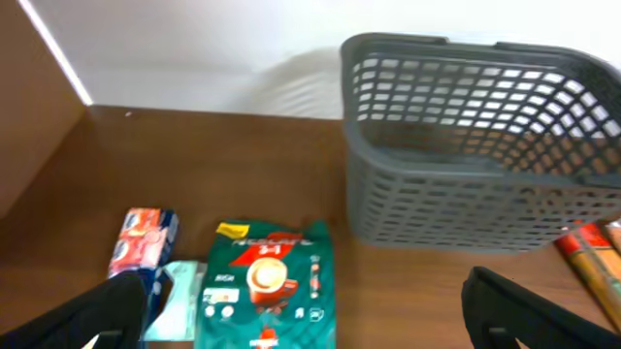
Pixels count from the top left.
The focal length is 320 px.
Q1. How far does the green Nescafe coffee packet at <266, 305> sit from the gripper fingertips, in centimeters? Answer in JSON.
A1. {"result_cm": 39.1}

